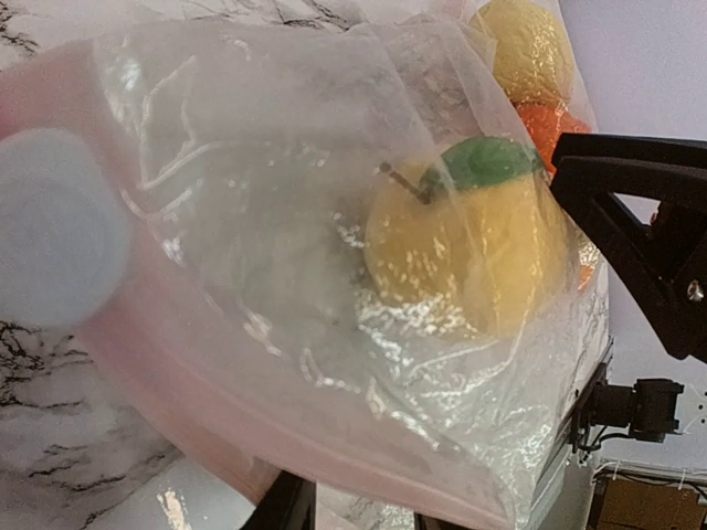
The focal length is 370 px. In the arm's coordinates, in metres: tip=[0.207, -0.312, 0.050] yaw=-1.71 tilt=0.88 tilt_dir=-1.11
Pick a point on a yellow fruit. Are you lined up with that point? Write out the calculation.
Yellow fruit: pixel (534, 66)
Going straight down, the gripper lands at: (295, 434)
Error right in the image ≈ 0.140 m
Error up in the image ≈ 0.180 m
Image right, in the arm's axes = (cos(yaw), sin(yaw)) = (cos(-1.71), sin(-1.71)) = (-0.139, -0.990)
Image up, in the arm's axes = (-sin(yaw), cos(yaw)) = (0.990, -0.139)
Move = error right × image right + error up × image up = 0.140 × (-0.139, -0.990) + 0.180 × (0.990, -0.139) = (0.159, -0.164) m
Goal = tip + move = (0.207, -0.312) + (0.159, -0.164) = (0.366, -0.476) m
Distance to move = √(0.159² + (-0.164)²) = 0.228 m
Lined up (within 0.02 m)? 0.228 ≥ 0.02, so no
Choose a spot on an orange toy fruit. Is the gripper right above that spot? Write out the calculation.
Orange toy fruit: pixel (546, 122)
Going straight down, the gripper lands at: (295, 434)
Error right in the image ≈ 0.149 m
Error up in the image ≈ 0.146 m
Image right, in the arm's axes = (cos(yaw), sin(yaw)) = (cos(-1.71), sin(-1.71)) = (-0.139, -0.990)
Image up, in the arm's axes = (-sin(yaw), cos(yaw)) = (0.990, -0.139)
Move = error right × image right + error up × image up = 0.149 × (-0.139, -0.990) + 0.146 × (0.990, -0.139) = (0.124, -0.168) m
Goal = tip + move = (0.207, -0.312) + (0.124, -0.168) = (0.331, -0.480) m
Distance to move = √(0.124² + (-0.168)²) = 0.209 m
Lined up (within 0.02 m)? 0.209 ≥ 0.02, so no
